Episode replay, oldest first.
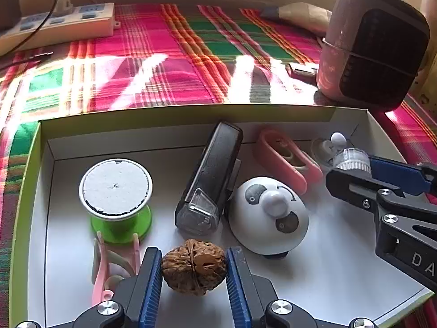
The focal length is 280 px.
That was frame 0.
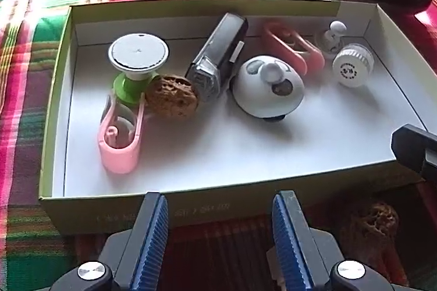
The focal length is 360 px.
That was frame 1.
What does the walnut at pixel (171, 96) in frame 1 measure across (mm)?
29

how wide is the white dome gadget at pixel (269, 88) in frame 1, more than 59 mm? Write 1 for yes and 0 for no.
0

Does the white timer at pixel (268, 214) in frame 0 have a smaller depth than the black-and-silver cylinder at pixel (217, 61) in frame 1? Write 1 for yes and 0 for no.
1

